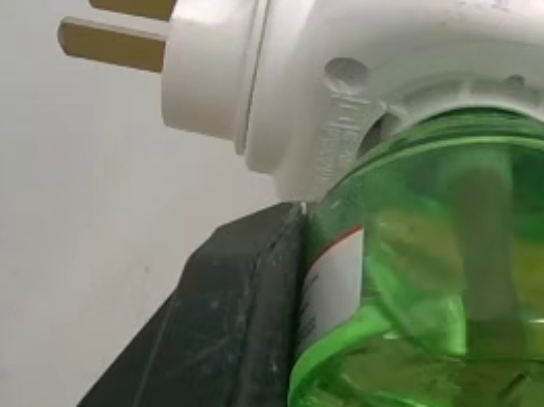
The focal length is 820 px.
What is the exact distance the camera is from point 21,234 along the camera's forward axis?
0.283 metres

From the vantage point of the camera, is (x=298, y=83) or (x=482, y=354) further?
(x=298, y=83)

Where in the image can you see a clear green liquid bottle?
[487, 325]

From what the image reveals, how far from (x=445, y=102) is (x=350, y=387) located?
1.38 inches

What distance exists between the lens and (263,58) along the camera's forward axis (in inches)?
3.87

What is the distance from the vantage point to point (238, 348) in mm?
68

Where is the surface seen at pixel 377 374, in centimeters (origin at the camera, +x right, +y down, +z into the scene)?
(1.0, 1.6, 7.5)

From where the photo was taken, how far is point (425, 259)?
75 mm

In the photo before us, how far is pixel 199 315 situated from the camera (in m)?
0.073

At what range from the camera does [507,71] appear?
9.0cm

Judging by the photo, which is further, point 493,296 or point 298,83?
point 298,83

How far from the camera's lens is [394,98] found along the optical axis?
9.5cm

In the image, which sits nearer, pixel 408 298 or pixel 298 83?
pixel 408 298

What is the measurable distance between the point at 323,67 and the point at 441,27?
0.57 inches

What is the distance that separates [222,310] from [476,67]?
41 mm

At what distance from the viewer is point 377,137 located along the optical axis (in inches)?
3.92

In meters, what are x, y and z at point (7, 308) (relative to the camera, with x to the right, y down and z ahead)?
(-0.086, 0.034, 0.290)
